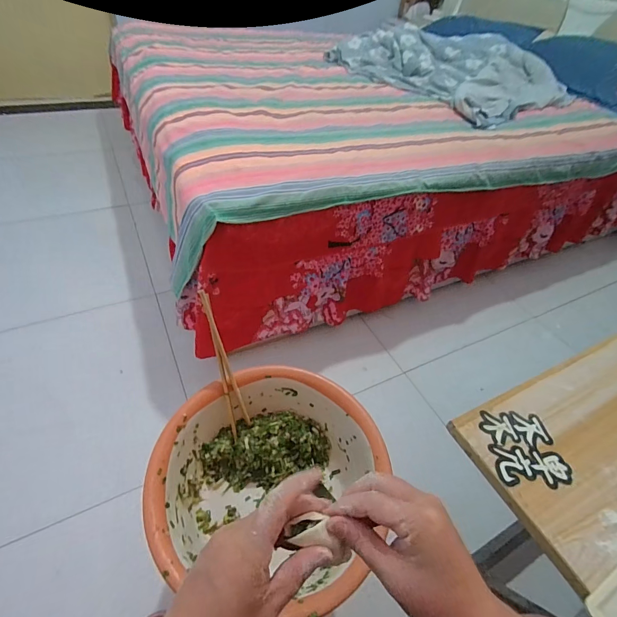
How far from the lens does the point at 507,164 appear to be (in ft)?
3.271

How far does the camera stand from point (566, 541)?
29.3 centimetres

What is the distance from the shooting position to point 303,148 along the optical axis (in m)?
0.873

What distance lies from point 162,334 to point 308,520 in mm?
898

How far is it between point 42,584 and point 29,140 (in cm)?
210.9

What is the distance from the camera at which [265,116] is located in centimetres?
101.2

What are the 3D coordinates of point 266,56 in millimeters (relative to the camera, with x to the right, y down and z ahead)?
(-176, -1063, 1479)

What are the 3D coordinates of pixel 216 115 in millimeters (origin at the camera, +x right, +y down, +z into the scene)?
(-246, -516, 938)

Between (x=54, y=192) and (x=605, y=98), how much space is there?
2.517 meters

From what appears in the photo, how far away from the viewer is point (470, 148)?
0.996 m

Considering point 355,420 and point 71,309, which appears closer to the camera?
point 355,420

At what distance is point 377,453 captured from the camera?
18.05 inches

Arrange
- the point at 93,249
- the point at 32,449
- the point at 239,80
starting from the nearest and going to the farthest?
the point at 32,449 → the point at 239,80 → the point at 93,249

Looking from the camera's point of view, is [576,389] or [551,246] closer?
[576,389]

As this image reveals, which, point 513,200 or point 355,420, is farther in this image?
point 513,200

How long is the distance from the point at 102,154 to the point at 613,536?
2.235m

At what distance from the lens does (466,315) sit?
1.268m

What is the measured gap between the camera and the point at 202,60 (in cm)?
137.2

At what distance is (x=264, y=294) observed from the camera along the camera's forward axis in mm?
873

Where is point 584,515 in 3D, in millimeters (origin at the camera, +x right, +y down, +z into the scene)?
(246, 185, 313)

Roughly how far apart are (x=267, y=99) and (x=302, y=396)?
0.979 meters

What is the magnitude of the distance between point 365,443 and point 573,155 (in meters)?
1.211

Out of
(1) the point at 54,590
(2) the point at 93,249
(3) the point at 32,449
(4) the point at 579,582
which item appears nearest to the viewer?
(4) the point at 579,582
